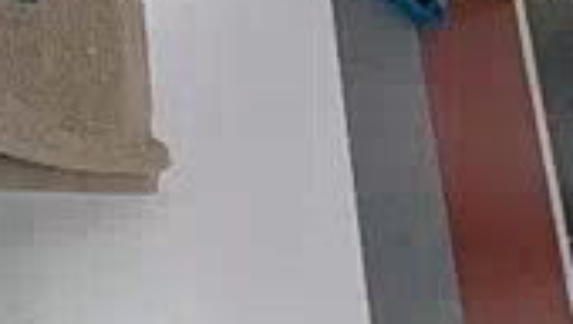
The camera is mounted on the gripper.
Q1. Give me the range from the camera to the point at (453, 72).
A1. 244.5 cm, roughly.

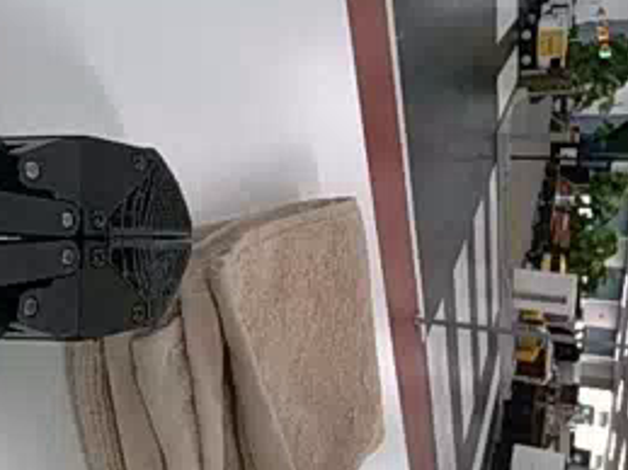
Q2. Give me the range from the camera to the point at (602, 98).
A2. 791.5 cm, roughly.

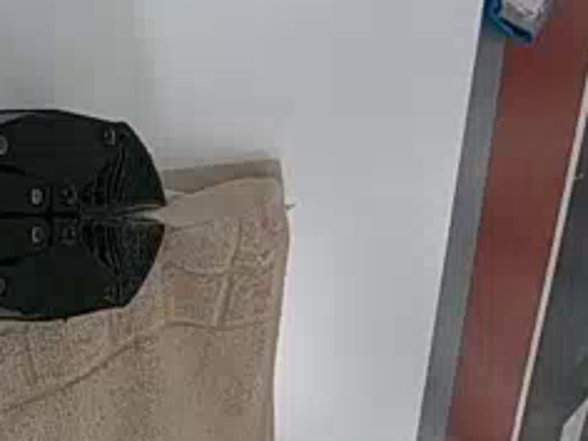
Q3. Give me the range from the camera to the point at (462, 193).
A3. 198.8 cm, roughly.

